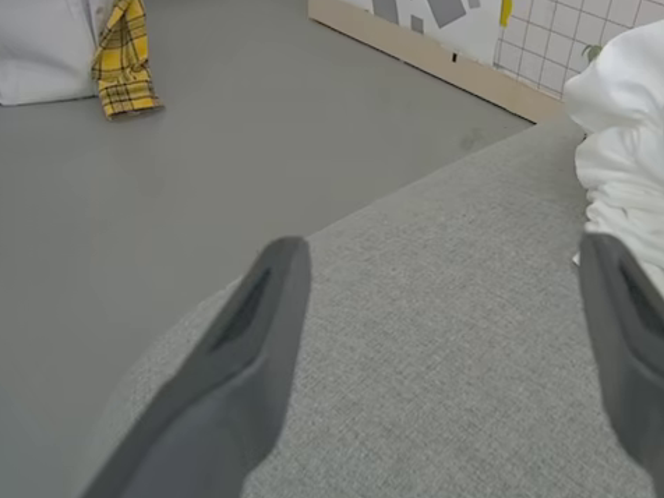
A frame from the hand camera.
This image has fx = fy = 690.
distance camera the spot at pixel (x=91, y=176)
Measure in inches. 42.3 inches
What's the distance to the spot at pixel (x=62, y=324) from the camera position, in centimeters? 83.3 centimeters
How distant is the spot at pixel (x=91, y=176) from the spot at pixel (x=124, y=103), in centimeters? 15.5 centimeters
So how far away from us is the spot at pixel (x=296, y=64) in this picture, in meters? 1.408 meters
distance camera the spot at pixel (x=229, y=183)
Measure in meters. 1.062 meters
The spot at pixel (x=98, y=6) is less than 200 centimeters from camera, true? yes
